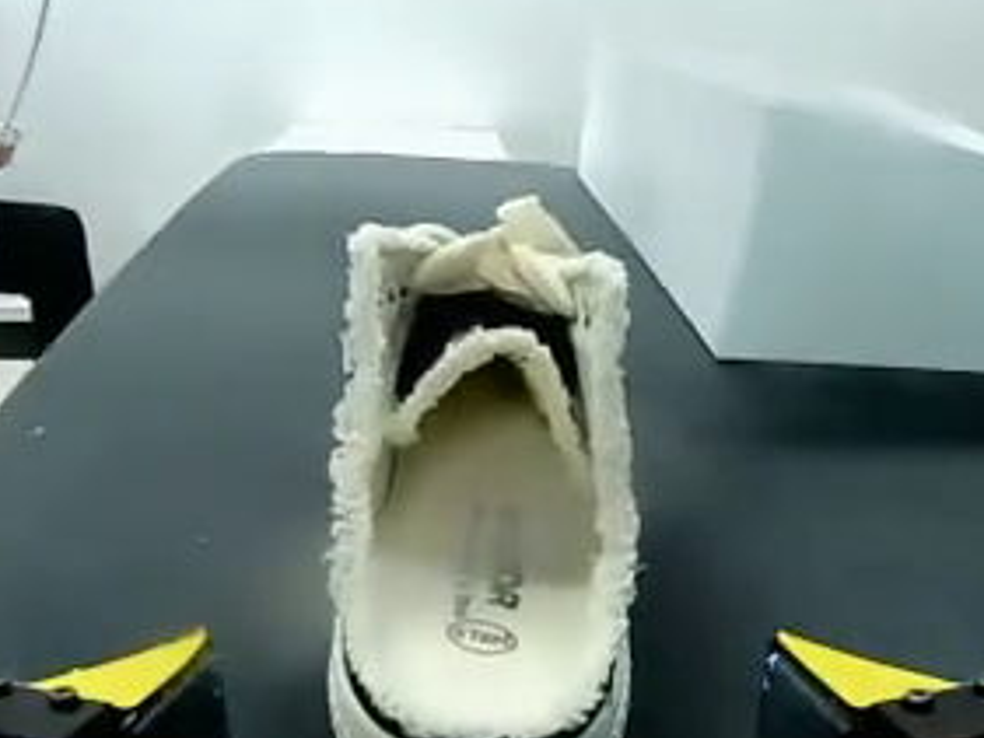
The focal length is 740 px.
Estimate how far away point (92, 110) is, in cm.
141.5
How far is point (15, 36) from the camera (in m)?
1.263
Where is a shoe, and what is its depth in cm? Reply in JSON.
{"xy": [477, 515], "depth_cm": 19.6}
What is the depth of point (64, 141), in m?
1.448
